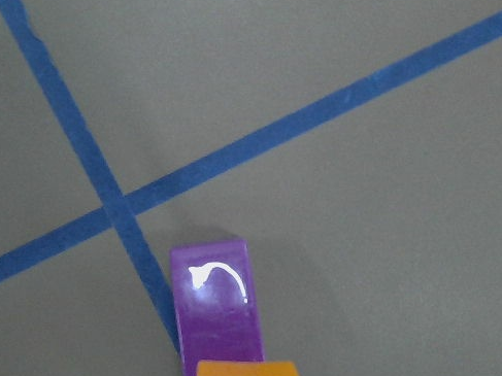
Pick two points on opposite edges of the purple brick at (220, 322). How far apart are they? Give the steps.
True span ≈ 3.2 cm
Edge pixels: (178, 329), (258, 317)
Span in pixels = √((258 − 178)² + (329 − 317)²) = 81 px
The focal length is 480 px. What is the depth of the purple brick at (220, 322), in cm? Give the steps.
Depth = focal length × true span ÷ span in pixels = 480 × 3.2 ÷ 81 = 19.0 cm
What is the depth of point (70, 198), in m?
0.208
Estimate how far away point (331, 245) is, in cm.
21.2
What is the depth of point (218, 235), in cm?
21.1
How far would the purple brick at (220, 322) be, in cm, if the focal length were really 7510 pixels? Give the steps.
Depth = focal length × true span ÷ span in pixels = 7510 × 3.2 ÷ 81 = 296.7 cm
